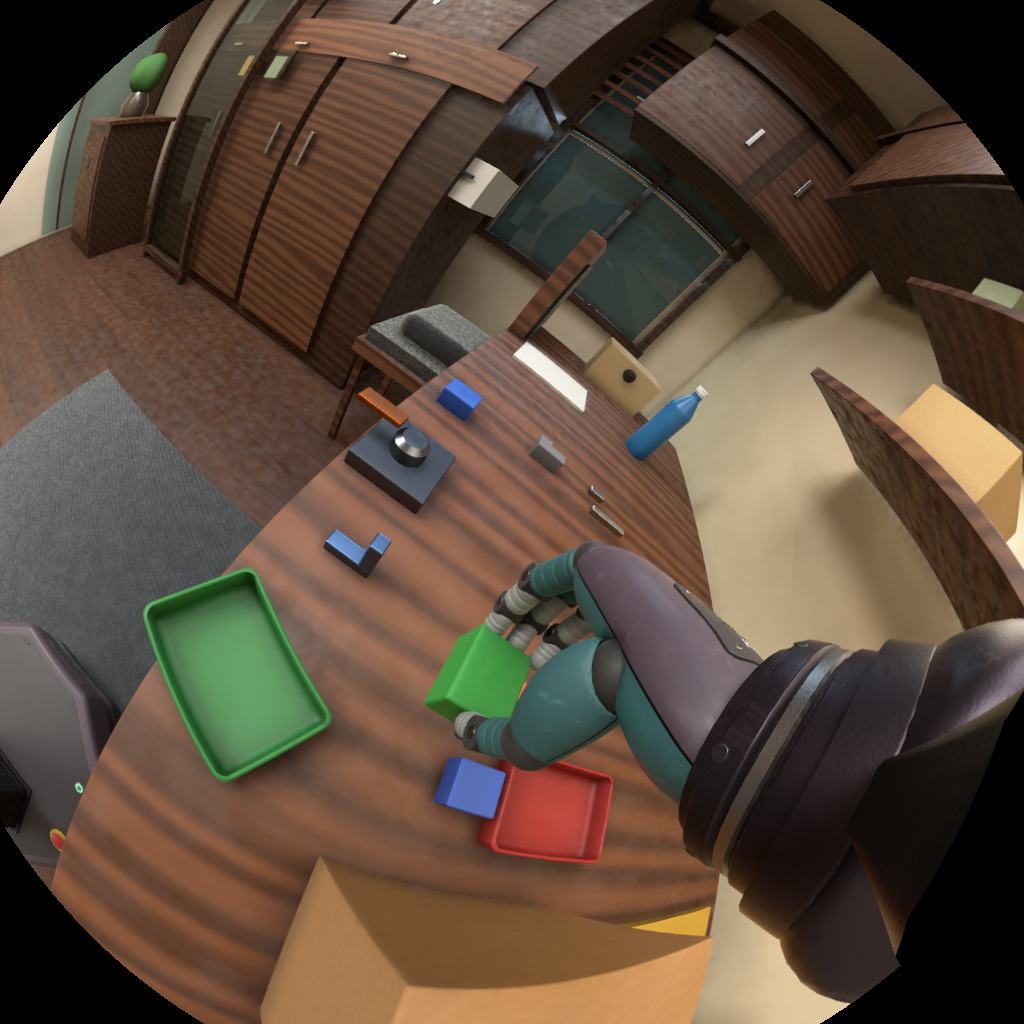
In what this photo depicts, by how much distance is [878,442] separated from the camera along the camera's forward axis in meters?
0.35

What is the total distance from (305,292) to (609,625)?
5.644 ft

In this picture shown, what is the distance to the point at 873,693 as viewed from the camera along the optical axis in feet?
0.10

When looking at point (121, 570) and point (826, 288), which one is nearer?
point (121, 570)

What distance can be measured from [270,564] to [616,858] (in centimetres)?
46.5

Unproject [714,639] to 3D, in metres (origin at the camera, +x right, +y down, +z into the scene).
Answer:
(0.051, 0.032, 0.077)

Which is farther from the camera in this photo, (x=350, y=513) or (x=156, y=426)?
(x=156, y=426)

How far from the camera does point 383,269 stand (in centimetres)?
109.8

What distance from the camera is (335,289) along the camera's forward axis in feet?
3.85

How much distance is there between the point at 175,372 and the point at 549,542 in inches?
64.23

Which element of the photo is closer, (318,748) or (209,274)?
(318,748)

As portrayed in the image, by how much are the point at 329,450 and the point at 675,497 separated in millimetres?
1245

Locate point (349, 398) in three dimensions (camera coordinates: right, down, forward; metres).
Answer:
(-0.593, -0.414, 1.179)

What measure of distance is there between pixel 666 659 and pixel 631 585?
31mm

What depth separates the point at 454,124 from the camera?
0.69m

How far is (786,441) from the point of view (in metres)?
0.86

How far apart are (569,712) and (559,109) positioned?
1.86 metres

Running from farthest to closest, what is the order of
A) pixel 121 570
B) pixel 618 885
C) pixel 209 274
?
pixel 209 274, pixel 121 570, pixel 618 885

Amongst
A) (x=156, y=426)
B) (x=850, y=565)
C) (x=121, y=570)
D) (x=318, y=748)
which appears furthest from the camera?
(x=156, y=426)

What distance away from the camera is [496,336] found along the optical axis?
2.727 ft

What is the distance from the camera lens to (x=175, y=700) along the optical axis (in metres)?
0.13

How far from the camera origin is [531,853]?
0.21 metres

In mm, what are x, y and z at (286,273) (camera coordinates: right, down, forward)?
(-993, -1051, 1121)
